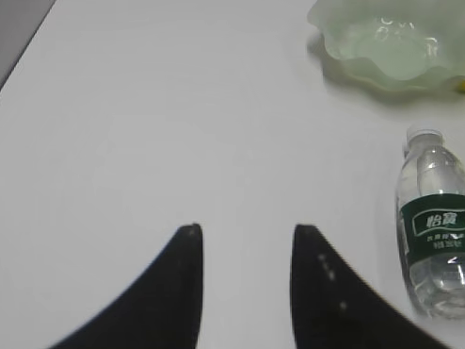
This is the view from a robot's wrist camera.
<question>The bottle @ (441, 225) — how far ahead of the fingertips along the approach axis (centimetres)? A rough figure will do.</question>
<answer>21</answer>
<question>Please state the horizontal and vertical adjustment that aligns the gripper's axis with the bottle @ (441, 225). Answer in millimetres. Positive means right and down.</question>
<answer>155, 122</answer>
